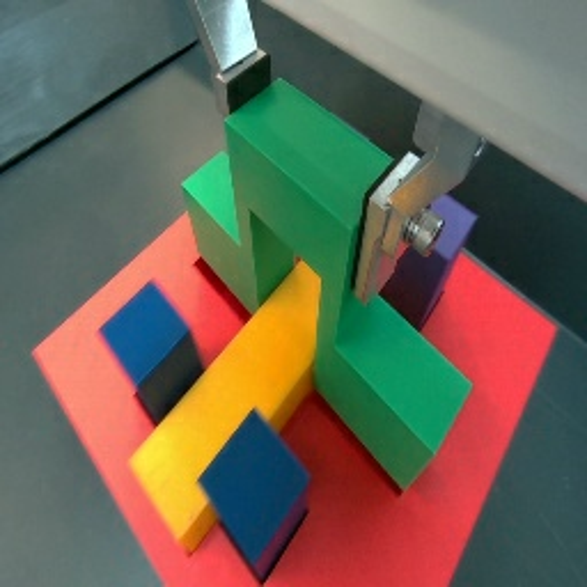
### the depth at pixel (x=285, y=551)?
approximately 17.1cm

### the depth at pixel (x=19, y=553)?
approximately 21.6cm

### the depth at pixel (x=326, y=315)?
approximately 14.8cm

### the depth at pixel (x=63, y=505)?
approximately 22.8cm

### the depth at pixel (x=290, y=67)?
approximately 38.8cm

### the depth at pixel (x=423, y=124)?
approximately 10.0cm

